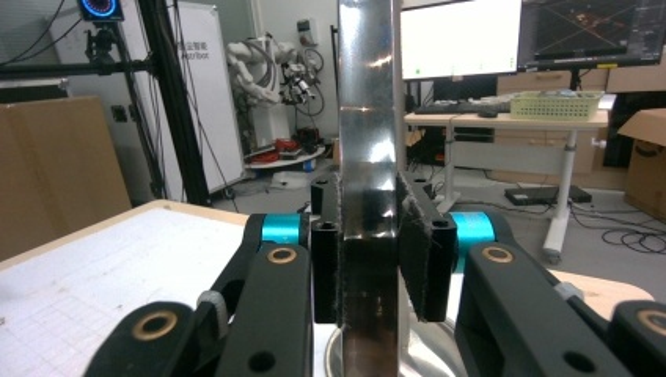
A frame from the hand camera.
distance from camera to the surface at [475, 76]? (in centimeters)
approximately 168.0 centimeters
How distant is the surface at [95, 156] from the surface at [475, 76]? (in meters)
approximately 2.039 meters
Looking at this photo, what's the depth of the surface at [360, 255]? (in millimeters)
approximately 88 millimeters
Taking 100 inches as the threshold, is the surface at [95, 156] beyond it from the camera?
no
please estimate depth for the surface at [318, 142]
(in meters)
approximately 3.433 meters
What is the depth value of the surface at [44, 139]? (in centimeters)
approximately 165.1 centimeters
